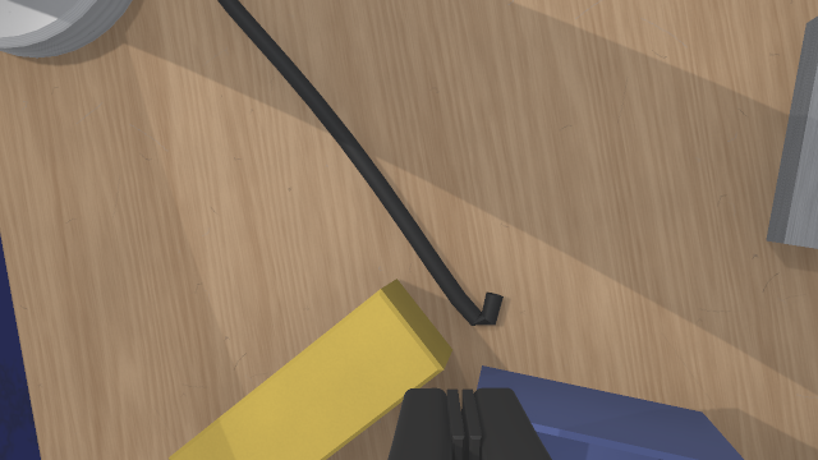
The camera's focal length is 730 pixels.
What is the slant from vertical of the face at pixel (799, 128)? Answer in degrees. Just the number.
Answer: 1
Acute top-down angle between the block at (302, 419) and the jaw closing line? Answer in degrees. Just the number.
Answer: 38
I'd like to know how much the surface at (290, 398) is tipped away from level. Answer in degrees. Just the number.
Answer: 0
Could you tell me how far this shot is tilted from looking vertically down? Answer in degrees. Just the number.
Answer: 9
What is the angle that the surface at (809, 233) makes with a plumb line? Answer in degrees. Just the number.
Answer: 90
